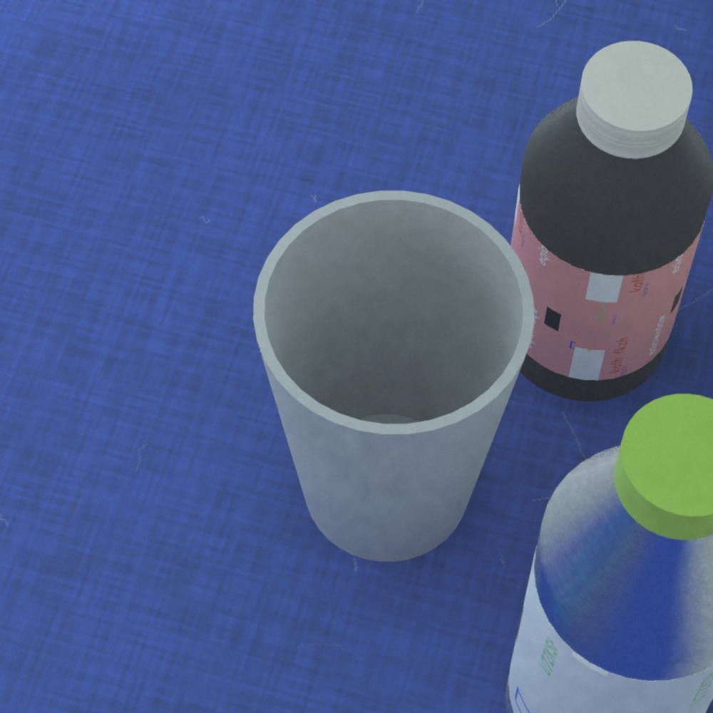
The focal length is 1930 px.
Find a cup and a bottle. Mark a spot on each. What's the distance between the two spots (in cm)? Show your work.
Cup: pixel (391, 353), depth ≈ 59.0 cm
Bottle: pixel (611, 222), depth ≈ 54.0 cm
Offset in the image plane ≈ 7.1 cm
Depth offset = 59.0 - 54.0 = 5.0 cm
Distance = √(offset in the image plane² + depth offset²) = √(7.1² + 5.0²) = 8.7 cm
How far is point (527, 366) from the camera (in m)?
0.623
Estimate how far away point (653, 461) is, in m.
0.425
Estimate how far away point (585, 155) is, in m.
0.534
